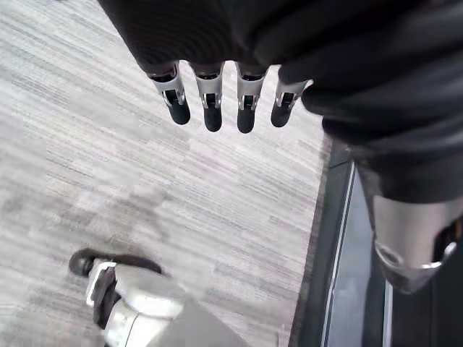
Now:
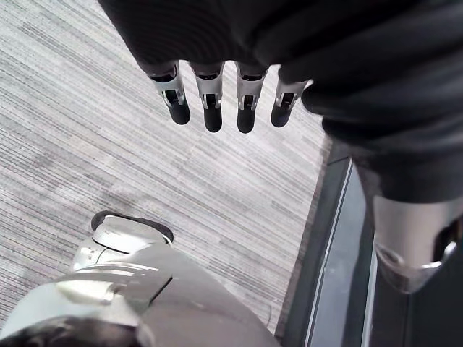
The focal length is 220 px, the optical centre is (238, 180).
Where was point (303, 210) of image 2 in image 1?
[306, 221]
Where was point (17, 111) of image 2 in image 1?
out of view
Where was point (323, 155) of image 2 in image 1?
[323, 159]
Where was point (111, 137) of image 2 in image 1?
[85, 170]
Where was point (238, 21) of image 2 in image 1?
on the gripper
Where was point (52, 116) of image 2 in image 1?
[19, 155]
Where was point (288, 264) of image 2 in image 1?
[294, 285]
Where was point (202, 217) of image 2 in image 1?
[192, 245]
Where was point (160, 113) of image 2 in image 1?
[137, 136]
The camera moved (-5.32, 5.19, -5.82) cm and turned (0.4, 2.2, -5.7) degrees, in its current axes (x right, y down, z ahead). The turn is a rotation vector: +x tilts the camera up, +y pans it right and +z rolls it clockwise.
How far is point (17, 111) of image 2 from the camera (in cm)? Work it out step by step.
Match in image 1: out of view, so can't triangulate
Depth by eye ≈ 49.9 cm
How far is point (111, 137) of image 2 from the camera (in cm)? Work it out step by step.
Match in image 1: (85, 170)
Lens distortion: small
Without the rotation = (85, 170) rotated by (-0.4, -2.2, 5.7) degrees = (74, 155)
Disparity in x = 74 - 111 = -37 px
Pixels from centre = 74 - 238 = -164 px
Depth = (focal length · move right - pixels from centre · move ahead) / disparity = (220 · (-5.32) - (-164) · (-5.82)) / (-37) = (-1170.4 - 954.48) / (-37) = -2124.88 / (-37) = 57.4 cm
